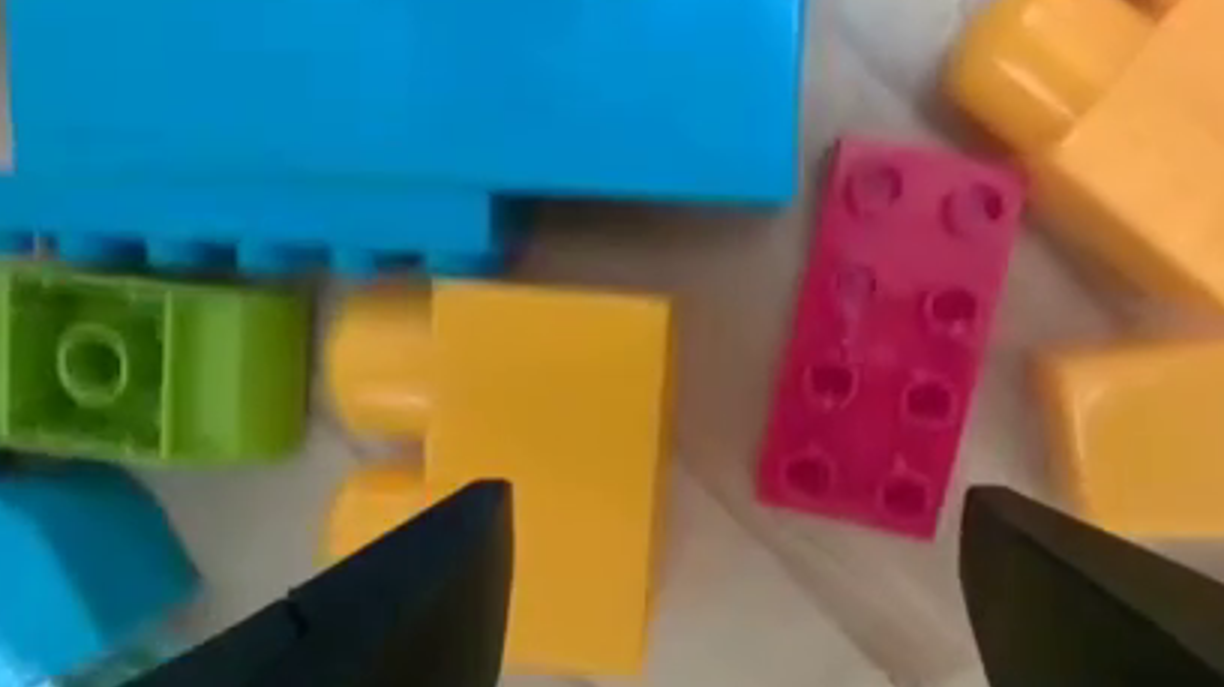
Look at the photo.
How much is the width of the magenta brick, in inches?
1.2 in.

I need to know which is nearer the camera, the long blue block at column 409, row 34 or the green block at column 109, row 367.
The long blue block.

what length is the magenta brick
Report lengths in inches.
2.5 in.

